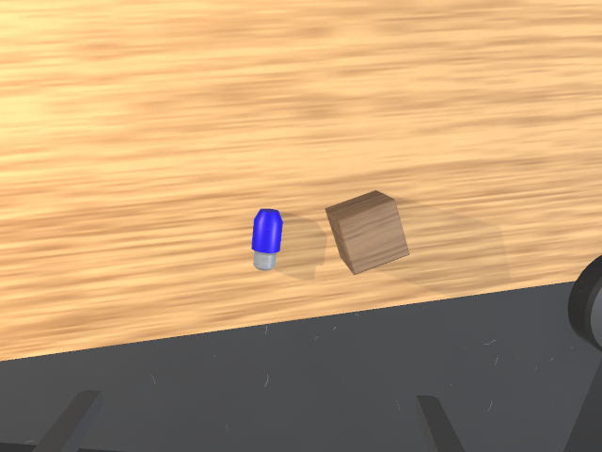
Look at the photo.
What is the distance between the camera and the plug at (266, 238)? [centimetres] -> Estimated at 27.5 centimetres.
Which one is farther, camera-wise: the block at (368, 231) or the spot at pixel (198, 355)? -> The spot at pixel (198, 355) is further.
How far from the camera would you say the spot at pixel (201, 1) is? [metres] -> That's 0.254 metres.
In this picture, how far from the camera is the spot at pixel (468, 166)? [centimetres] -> 30.5 centimetres from the camera.
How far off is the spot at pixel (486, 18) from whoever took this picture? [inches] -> It's roughly 11.1 inches from the lens.
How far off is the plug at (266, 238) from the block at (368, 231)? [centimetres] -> The distance is about 6.6 centimetres.
